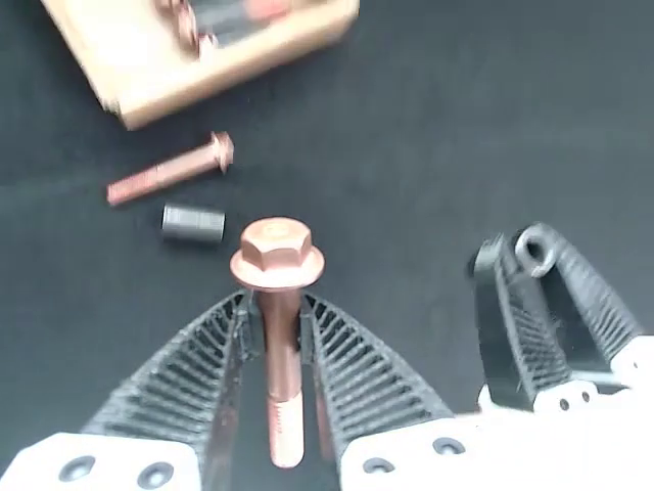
Operator: Quick check: width of the loose sleeve? Report lengths in inches. Digits only.
Robot: 0.8
Operator: What is the distance between the camera and the loose sleeve? Report lengths in inches. Digits only.
Robot: 11.1
Operator: Determine whether the loose bolt at [169, 173] or the copper bolt at [276, 348] is closer to the camera.
Robot: copper bolt
Operator: How much length does the loose sleeve have? Report lengths in inches. Digits only.
Robot: 1.5
